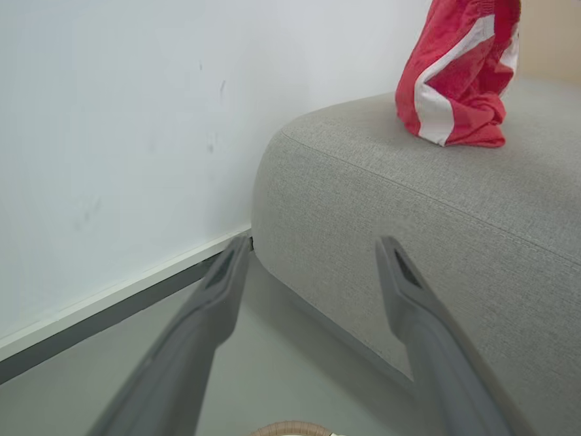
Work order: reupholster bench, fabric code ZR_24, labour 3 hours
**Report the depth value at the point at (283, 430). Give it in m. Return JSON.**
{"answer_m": 0.280}

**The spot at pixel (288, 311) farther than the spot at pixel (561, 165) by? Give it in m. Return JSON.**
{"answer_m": 0.247}

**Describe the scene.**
A rounded grey upholstered piece of furniture stands on a grey floor near a white wall with a few scuff marks. A crumpled red and white cloth item rests on top of it. Two dark gripper fingers reach in from the bottom, and the edge of a round tan object shows between them.

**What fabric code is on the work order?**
The fabric code is ZR_24.

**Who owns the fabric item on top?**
I can't tell who owns it from the photo.

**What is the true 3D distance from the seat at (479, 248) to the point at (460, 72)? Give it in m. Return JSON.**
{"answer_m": 0.188}

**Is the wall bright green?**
No, it's white.

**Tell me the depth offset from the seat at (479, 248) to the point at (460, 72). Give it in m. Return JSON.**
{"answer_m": 0.047}

